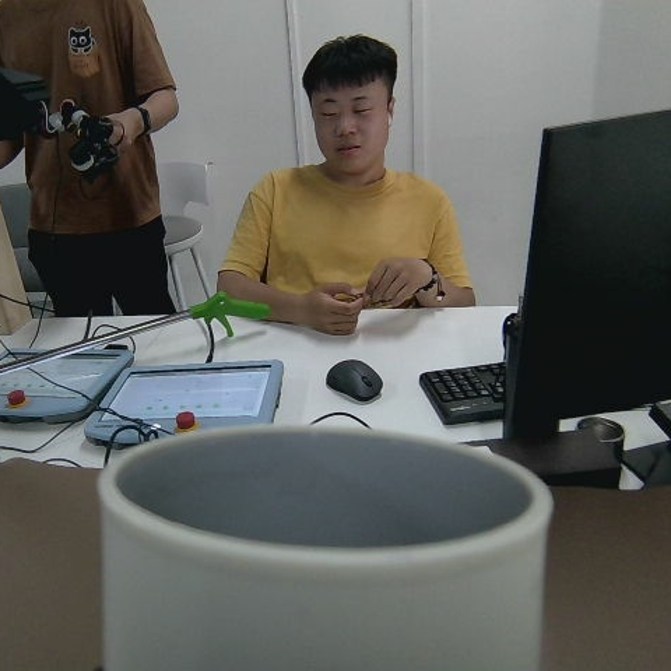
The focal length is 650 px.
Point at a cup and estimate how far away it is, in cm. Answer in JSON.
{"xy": [408, 593], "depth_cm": 9.7}
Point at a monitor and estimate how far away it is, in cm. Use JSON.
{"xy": [601, 341], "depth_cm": 66.3}
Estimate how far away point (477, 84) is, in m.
2.24
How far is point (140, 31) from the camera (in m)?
1.66
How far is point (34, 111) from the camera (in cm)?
127.4
